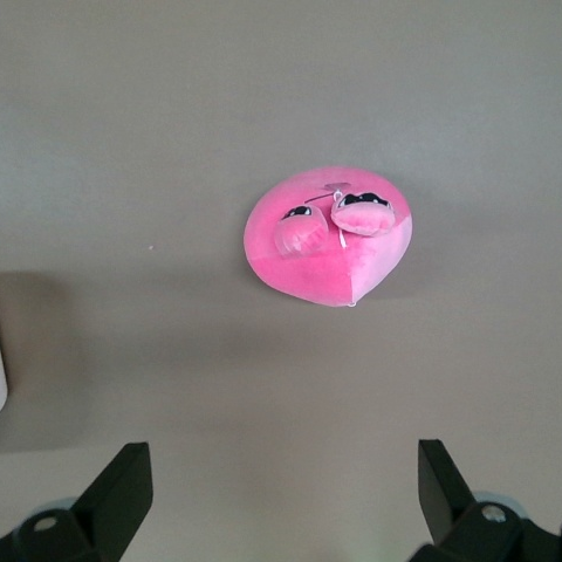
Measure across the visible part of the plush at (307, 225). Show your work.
Real span ≈ 16.9 cm
Edge pixels: (254, 208), (402, 257)
Apparent span = √((402 - 254)² + (257 - 208)²) = 156 px
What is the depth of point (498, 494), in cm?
64.2
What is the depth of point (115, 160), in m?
0.57
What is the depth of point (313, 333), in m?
0.60
